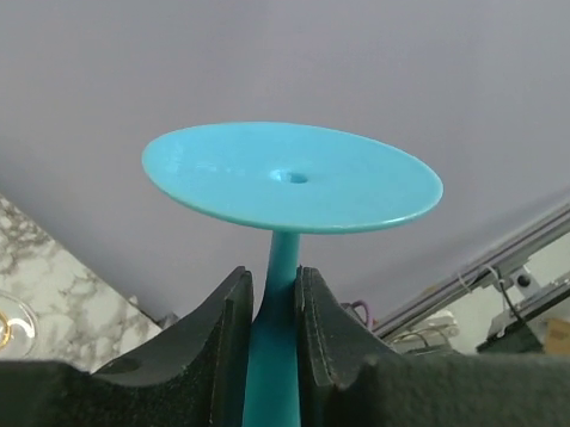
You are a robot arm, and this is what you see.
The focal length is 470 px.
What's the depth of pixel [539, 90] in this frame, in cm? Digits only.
71.5

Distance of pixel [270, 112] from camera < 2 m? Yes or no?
yes

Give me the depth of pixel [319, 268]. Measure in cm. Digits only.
89.3

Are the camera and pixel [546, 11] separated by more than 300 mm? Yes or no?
yes

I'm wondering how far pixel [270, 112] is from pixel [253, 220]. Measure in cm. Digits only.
67.8

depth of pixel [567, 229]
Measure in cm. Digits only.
80.5

